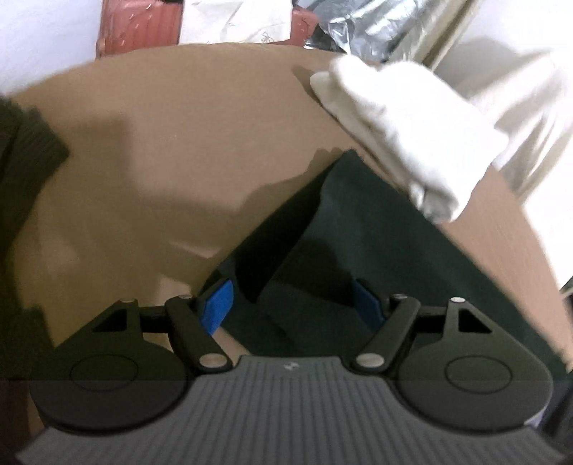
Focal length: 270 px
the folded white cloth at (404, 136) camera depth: 280 millimetres
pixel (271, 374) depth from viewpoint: 59 millimetres
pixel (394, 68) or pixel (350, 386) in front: pixel (350, 386)
